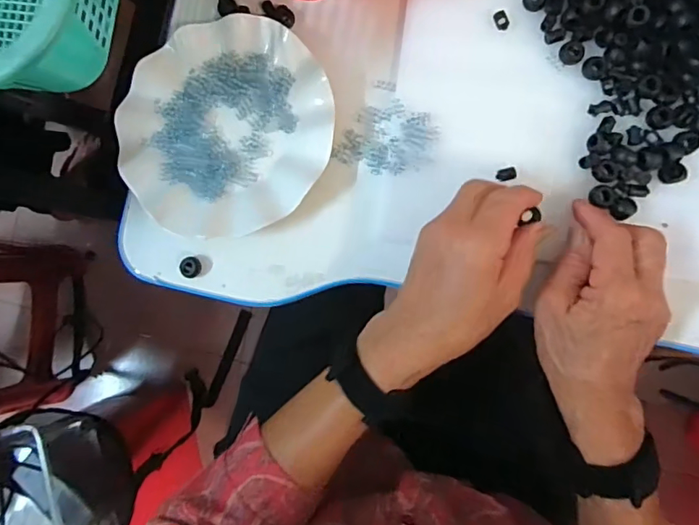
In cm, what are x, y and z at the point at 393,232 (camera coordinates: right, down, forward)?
(3.4, -2.7, 41.3)

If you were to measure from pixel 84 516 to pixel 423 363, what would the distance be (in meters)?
0.63

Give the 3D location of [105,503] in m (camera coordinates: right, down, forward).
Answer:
(-0.377, 0.365, 0.782)

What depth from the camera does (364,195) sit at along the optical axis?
1.343 ft

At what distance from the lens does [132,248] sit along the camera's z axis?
431 mm

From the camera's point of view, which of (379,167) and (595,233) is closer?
(595,233)

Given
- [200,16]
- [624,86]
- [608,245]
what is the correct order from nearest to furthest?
[608,245] → [624,86] → [200,16]

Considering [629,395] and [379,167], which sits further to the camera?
[379,167]

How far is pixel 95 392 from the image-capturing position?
1.13 metres

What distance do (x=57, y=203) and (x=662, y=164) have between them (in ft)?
3.66

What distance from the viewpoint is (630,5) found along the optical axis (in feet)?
1.19

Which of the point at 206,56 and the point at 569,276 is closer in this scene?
the point at 569,276

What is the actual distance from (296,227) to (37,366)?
2.886 feet

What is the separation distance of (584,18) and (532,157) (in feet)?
0.37

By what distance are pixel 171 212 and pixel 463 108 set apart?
25.2cm

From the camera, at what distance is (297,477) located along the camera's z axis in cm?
35.1

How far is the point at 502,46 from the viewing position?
1.299 ft

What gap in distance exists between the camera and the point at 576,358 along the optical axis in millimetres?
346

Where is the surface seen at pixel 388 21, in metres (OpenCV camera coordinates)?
(0.032, -0.207, 0.415)

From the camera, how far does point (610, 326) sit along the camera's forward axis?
0.33 meters

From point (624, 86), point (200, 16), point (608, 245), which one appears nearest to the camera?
point (608, 245)

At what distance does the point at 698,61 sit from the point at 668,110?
0.120 feet

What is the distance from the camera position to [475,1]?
39.6cm
